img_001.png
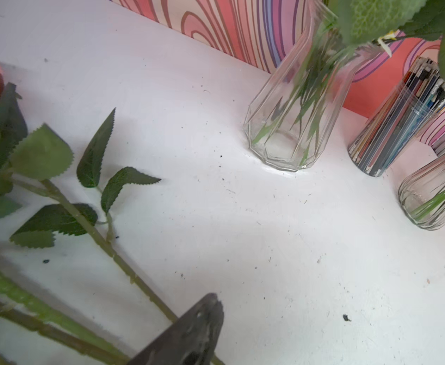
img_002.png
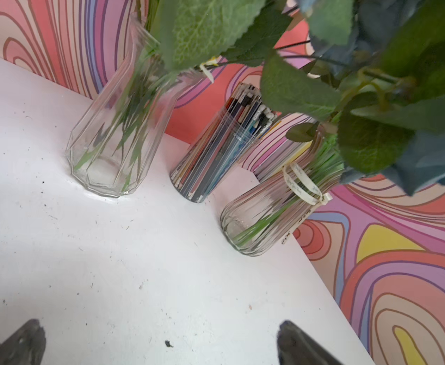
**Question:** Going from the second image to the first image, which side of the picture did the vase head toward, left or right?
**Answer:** Right

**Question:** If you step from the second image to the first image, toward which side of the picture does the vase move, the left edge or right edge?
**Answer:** Right edge

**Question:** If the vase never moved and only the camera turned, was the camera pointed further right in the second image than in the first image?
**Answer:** Yes

